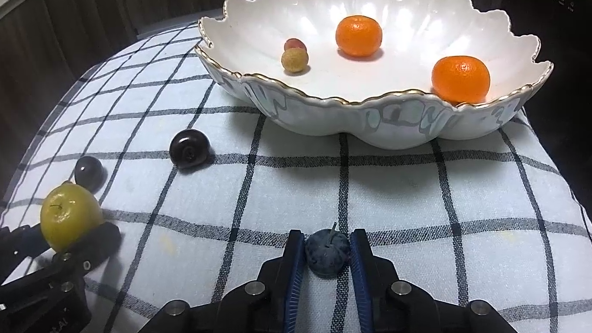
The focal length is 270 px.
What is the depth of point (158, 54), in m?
0.285
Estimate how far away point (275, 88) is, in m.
0.107
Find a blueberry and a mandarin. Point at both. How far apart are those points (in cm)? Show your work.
Blueberry: pixel (326, 255), depth ≈ 11.7 cm
Mandarin: pixel (461, 79), depth ≈ 16.6 cm
Difference in the image plane ≈ 14.1 cm
Depth difference = 16.6 − 11.7 = 4.9 cm
Total distance = √(difference in the image plane² + depth difference²) = √(14.1² + 4.9²) = 14.9 cm
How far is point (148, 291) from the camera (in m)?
0.110
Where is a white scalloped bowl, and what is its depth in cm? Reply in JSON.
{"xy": [379, 98], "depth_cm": 9.8}
